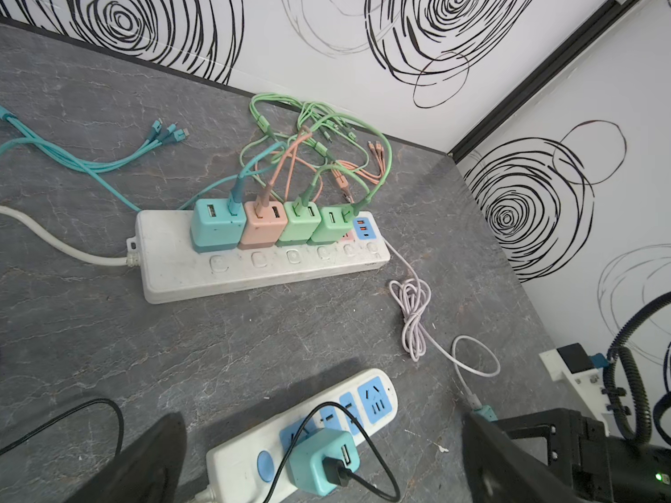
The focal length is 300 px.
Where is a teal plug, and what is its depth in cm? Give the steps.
Pixel: (331, 443)
Opposite edges: (291, 480), (354, 444)
Size in the image = sqrt((354 - 291)^2 + (480 - 444)^2) = 73 px
Physical size: about 5.3 cm
Depth = focal length * physical size / size in the image = 300 * 5.3 / 73 = 21.8 cm
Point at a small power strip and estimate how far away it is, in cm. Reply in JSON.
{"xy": [182, 274], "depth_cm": 26.4}
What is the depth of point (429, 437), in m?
0.354
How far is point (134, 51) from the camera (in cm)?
42.0
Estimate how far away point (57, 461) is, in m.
0.197
